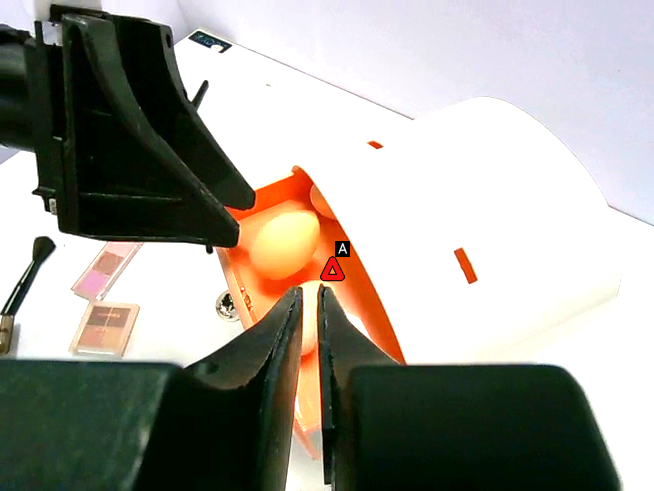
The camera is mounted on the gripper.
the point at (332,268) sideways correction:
right 1.0 cm
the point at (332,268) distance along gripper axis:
10.7 cm
